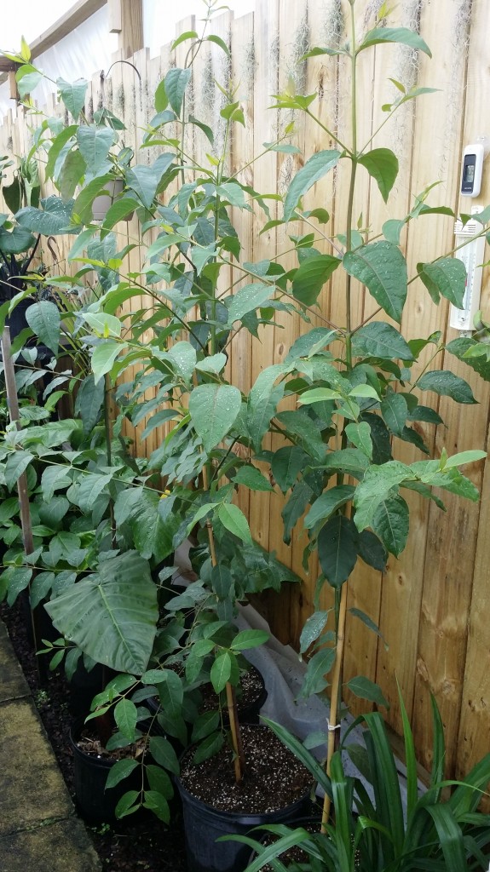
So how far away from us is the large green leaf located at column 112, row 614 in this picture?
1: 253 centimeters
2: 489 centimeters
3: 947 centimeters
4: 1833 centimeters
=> 1
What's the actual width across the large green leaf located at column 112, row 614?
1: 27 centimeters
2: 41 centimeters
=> 1
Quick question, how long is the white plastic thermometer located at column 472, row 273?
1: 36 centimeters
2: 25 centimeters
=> 2
